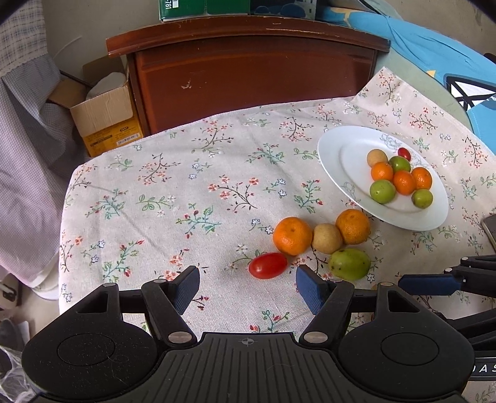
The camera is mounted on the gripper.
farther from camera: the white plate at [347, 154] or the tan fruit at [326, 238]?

white plate

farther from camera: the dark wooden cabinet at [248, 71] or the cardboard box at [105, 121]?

cardboard box

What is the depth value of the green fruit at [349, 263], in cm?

17

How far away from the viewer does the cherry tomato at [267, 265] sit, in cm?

18

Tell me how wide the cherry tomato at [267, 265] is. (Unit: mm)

20

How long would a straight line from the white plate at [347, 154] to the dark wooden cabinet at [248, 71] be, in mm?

189

